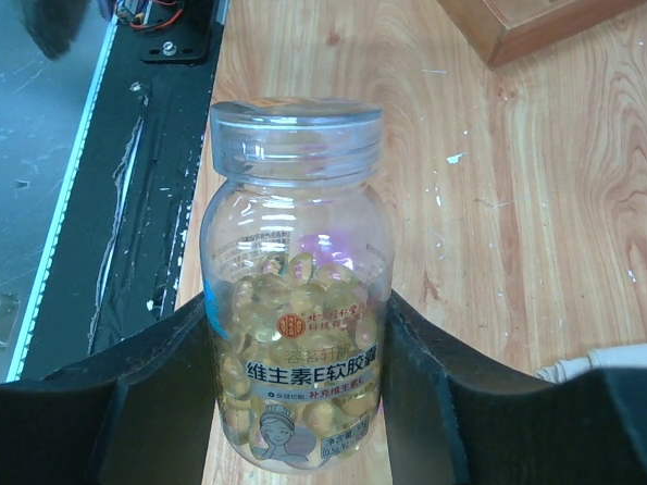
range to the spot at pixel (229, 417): 11.4 cm
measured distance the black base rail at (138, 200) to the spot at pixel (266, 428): 32.0 cm
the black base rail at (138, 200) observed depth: 37.5 cm
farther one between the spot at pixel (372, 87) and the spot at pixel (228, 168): the spot at pixel (372, 87)
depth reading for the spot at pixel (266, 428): 10.6 cm
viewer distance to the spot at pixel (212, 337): 11.5 cm
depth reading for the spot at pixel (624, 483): 3.3 cm
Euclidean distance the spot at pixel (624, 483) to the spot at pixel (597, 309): 33.1 cm
